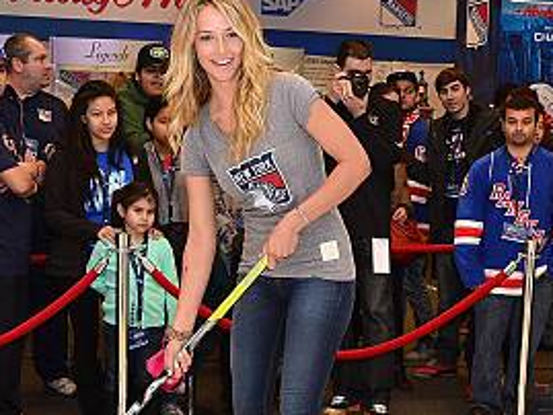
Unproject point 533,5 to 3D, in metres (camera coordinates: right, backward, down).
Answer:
(1.68, -7.70, -1.33)

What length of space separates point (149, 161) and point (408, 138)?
7.69ft

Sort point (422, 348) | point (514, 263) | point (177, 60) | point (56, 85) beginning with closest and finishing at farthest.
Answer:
point (177, 60) < point (514, 263) < point (422, 348) < point (56, 85)

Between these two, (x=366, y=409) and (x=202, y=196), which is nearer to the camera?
(x=202, y=196)

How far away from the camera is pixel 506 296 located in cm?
523

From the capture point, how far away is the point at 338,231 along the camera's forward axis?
3051mm

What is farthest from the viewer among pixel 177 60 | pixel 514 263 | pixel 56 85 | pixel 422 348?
pixel 56 85

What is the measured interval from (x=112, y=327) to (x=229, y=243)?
0.82 m

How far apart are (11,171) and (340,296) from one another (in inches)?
81.7

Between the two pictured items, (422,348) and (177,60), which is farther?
(422,348)

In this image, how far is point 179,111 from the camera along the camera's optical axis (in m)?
3.07

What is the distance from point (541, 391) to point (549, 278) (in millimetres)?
935

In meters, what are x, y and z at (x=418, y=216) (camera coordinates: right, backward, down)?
(0.83, -6.88, 0.05)

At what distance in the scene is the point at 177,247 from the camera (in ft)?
17.5

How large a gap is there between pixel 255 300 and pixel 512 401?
2702mm

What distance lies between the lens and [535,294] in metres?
5.16

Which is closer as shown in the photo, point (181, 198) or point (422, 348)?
point (181, 198)

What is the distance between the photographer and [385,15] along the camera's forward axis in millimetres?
13825

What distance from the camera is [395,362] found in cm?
621

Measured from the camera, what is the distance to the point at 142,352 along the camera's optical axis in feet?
15.7

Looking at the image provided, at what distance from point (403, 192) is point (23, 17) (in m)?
7.18

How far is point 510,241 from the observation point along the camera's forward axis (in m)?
5.24

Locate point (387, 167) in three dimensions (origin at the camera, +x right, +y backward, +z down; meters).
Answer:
(0.52, -5.49, -0.19)
